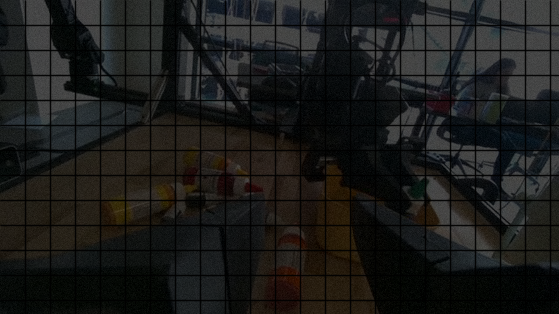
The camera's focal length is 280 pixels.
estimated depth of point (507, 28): 9.8 feet
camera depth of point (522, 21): 9.5 feet
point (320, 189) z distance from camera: 1.7 feet
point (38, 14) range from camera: 6.9 feet
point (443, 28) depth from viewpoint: 10.4 feet
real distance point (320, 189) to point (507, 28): 12.0 feet
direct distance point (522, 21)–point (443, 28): 2.3 feet
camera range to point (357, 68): 1.1 feet
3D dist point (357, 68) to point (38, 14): 9.1 feet
